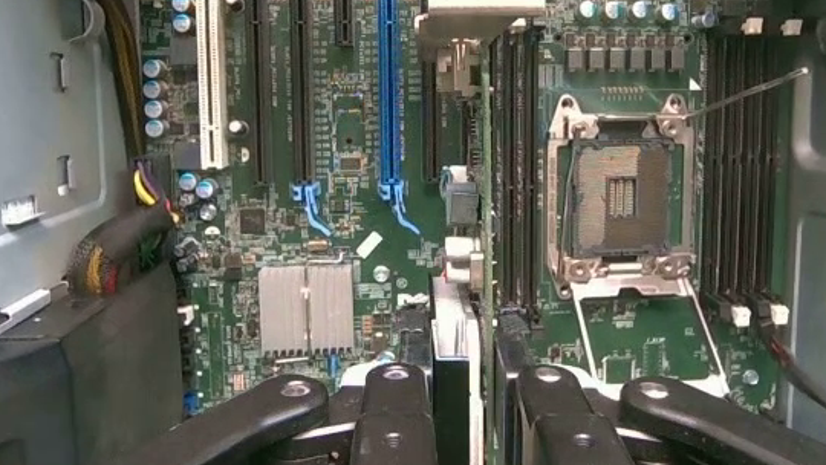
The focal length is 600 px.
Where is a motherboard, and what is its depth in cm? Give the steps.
Location: (320, 144)
Opposite edges: (149, 139), (786, 137)
Size in the image = sqrt((786 - 149)^2 + (139 - 137)^2) = 637 px
True size ≈ 31.7 cm
Depth = focal length * true size / size in the image = 600 * 31.7 / 637 = 29.9 cm
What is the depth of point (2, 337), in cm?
17.4
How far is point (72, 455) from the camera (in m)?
0.176
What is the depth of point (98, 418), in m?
0.190
